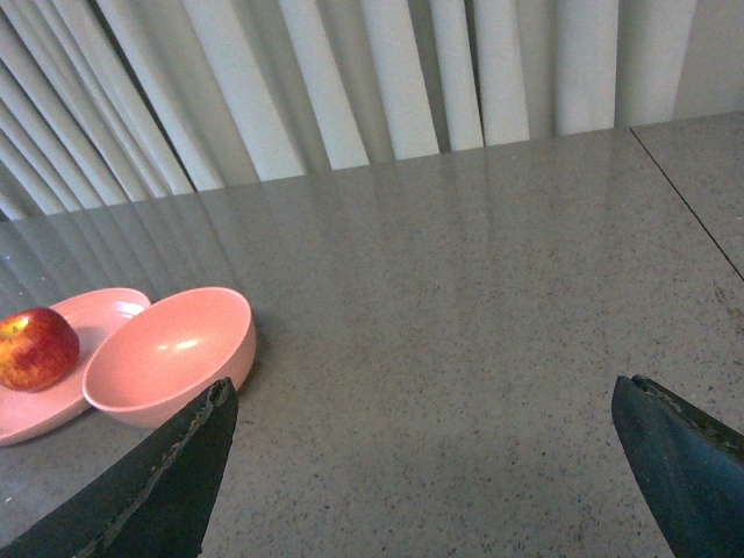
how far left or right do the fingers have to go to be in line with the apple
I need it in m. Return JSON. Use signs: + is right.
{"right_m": -0.311}
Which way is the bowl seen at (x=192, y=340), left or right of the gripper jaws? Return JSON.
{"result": "left"}
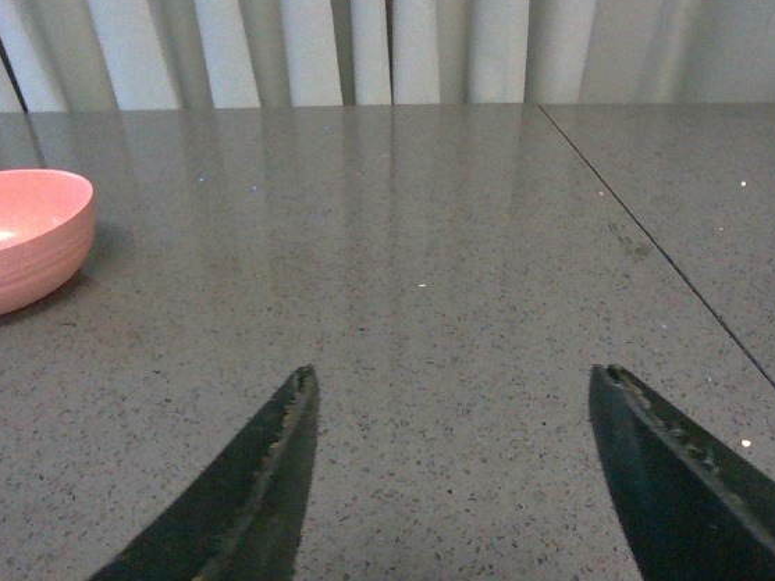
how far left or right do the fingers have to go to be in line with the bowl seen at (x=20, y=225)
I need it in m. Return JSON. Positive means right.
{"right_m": -0.270}
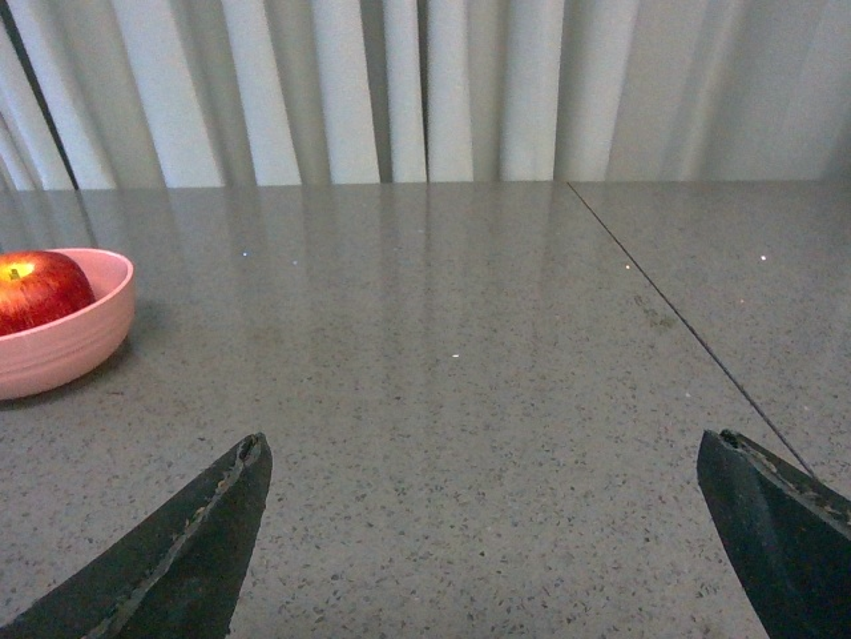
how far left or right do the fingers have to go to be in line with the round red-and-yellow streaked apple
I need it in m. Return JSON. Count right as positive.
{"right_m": -0.249}
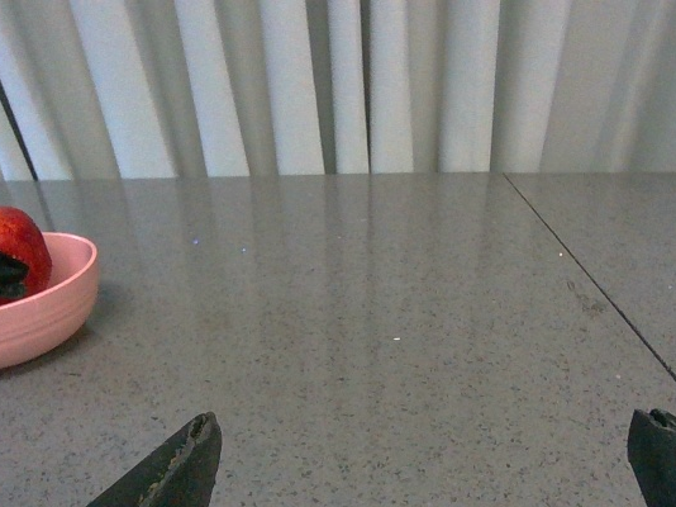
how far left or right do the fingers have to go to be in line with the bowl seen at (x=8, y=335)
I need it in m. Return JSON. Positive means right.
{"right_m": -0.218}
